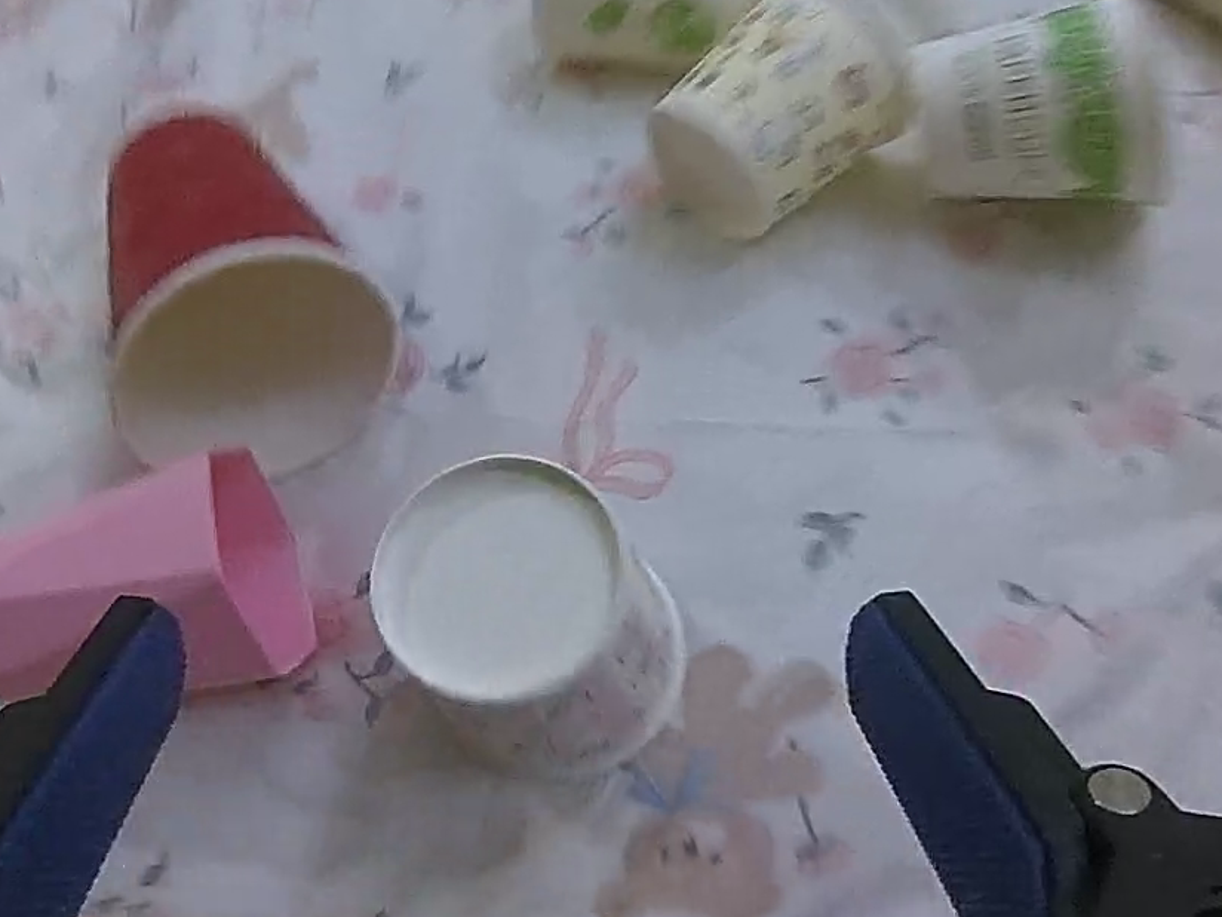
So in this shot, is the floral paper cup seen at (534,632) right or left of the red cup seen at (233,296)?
right
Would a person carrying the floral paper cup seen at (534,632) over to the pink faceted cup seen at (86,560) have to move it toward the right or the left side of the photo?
left
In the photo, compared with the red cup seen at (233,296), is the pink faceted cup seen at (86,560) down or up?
down
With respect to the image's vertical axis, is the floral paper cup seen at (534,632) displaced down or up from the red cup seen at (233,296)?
down
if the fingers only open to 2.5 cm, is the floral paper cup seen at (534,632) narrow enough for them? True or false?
false
